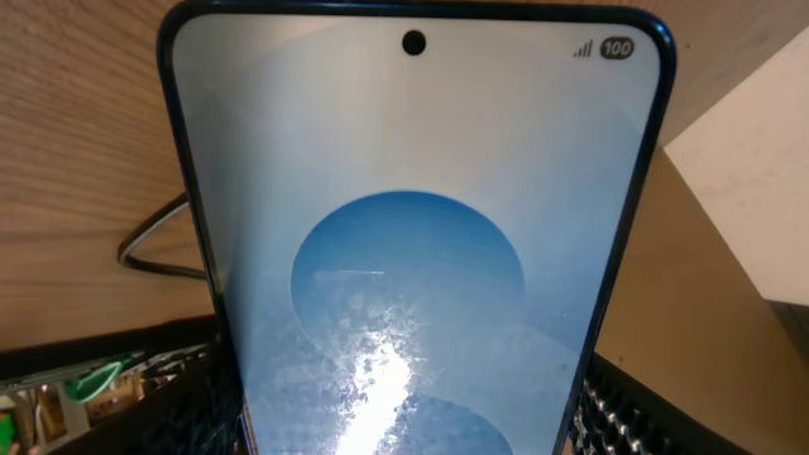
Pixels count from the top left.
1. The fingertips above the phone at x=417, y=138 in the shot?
no
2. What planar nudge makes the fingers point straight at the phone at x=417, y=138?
right by 0.3 cm, up by 5.7 cm
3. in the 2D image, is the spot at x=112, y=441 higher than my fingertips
no
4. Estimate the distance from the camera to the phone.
~6.4 cm
